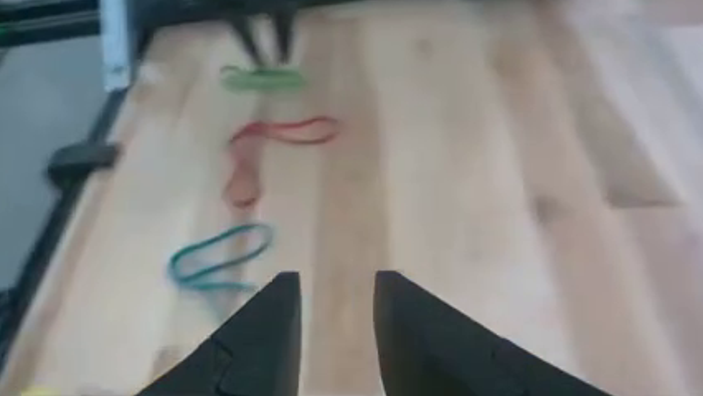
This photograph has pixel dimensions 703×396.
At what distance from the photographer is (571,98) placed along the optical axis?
1.350ft

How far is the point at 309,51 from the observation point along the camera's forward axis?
19.28 inches

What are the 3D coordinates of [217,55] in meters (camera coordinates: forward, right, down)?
(0.506, -0.131, -0.138)

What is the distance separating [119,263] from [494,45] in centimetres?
34.6

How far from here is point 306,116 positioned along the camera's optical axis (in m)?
0.429

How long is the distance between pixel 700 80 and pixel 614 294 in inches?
8.02

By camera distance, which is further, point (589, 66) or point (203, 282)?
point (589, 66)

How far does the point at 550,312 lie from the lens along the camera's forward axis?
0.296m

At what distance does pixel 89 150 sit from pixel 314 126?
0.185 meters

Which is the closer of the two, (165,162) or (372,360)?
(372,360)

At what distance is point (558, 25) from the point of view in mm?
475

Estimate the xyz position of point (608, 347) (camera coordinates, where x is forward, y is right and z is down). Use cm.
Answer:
(28.2, 12.6, 7.4)

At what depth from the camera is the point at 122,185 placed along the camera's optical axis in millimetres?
394

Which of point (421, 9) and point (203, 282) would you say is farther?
point (421, 9)

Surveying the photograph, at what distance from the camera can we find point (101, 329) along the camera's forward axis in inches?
12.21

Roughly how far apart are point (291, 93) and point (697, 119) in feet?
0.952

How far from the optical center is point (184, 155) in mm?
411

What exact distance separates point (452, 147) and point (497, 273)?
0.107 metres

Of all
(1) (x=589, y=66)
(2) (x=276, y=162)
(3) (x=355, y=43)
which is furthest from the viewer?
(3) (x=355, y=43)

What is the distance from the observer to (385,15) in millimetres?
519

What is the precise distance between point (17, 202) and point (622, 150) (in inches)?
17.47

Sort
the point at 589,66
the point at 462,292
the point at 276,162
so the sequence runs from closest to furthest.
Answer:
the point at 462,292
the point at 276,162
the point at 589,66

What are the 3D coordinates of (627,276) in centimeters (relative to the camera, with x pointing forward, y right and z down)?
(30.7, 14.8, 4.2)
